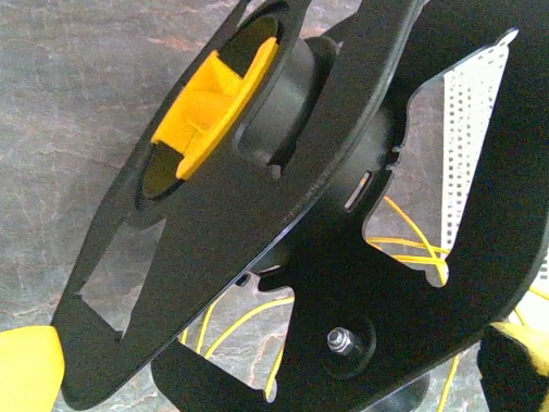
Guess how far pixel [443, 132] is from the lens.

51.1 cm, roughly.

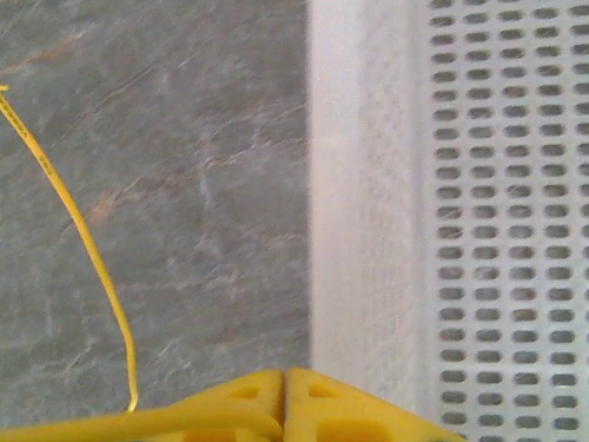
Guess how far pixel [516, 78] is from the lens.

21.9 cm, roughly.

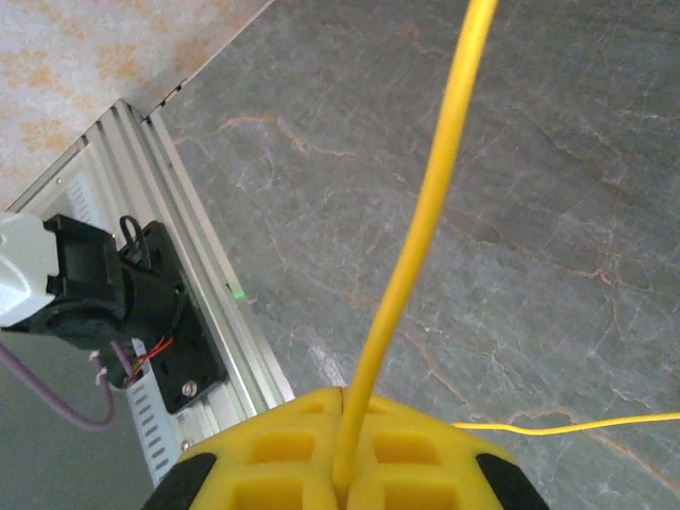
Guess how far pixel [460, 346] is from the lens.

30.1 cm, roughly.

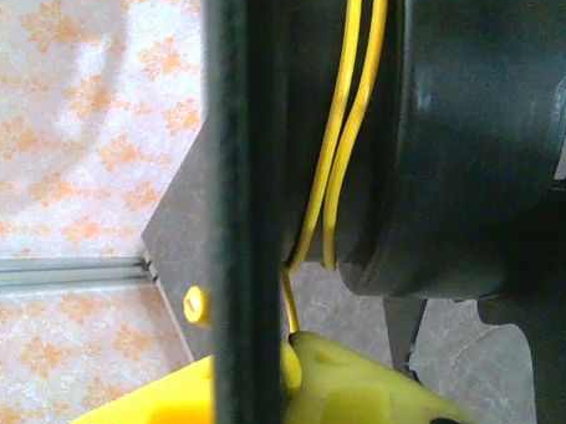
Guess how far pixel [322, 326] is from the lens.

49.5 cm, roughly.

